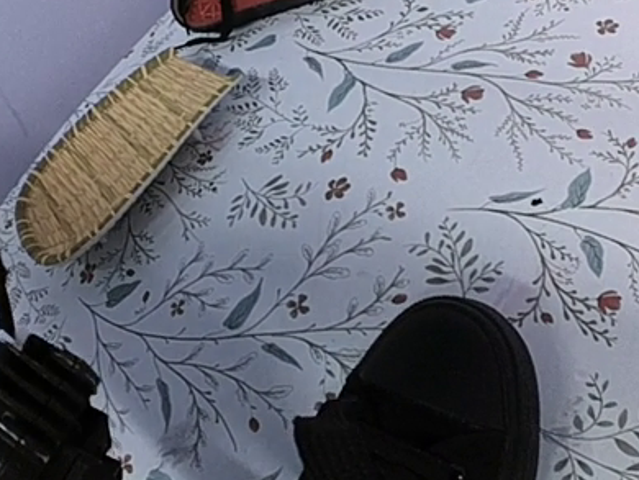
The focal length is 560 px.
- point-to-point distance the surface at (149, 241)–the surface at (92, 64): 38.1 cm
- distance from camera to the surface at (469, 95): 33.7 cm
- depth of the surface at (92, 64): 64.9 cm
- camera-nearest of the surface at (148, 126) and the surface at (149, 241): the surface at (149, 241)
